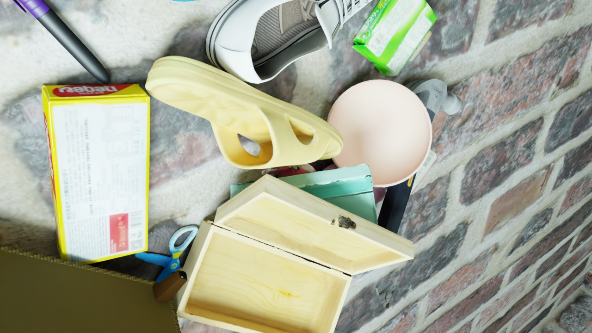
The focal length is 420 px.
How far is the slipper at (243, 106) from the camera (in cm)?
49.3
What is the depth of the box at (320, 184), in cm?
59.2
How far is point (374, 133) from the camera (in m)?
0.585
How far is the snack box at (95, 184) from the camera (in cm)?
45.1
